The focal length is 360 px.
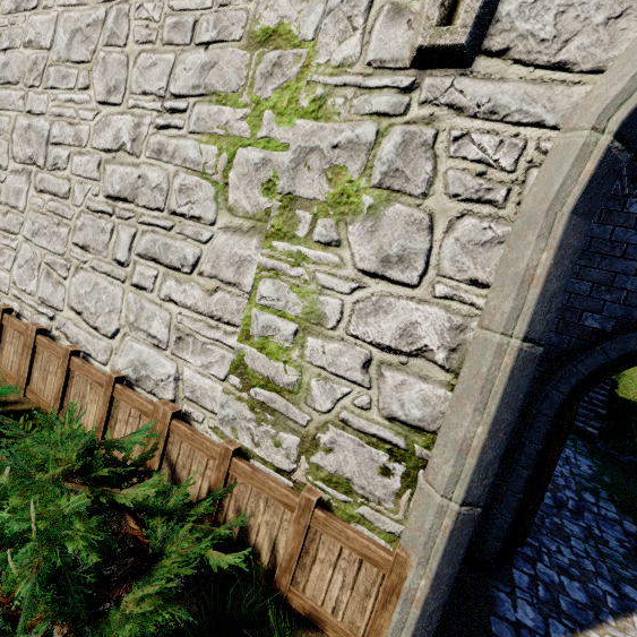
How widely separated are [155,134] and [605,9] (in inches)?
182

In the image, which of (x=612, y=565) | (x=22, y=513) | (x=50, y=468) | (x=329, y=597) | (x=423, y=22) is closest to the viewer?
(x=22, y=513)

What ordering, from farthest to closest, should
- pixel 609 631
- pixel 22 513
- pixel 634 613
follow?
pixel 634 613 → pixel 609 631 → pixel 22 513

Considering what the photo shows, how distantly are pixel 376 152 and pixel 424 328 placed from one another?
5.54ft

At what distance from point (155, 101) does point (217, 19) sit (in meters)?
1.25

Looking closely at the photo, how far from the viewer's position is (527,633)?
4215 mm

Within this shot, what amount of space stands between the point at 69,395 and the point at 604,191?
642 cm

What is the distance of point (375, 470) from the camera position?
11.1 feet

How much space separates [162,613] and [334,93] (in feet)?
14.8

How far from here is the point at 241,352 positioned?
400 centimetres

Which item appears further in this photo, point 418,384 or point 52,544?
point 418,384

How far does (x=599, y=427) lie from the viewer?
11.7 metres

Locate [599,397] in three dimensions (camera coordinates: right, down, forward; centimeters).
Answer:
(931, 263, 1259)

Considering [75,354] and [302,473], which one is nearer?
[302,473]

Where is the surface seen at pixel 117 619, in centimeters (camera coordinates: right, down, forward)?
(-123, 183, 218)

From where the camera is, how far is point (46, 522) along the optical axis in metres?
2.31

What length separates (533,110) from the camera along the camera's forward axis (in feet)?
9.38

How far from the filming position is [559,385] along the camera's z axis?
15.6ft

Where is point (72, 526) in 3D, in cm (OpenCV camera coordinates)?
(-167, 142, 241)

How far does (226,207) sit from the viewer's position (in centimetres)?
412

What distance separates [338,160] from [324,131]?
352 millimetres

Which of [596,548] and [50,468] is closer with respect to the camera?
[50,468]

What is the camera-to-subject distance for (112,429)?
469 centimetres
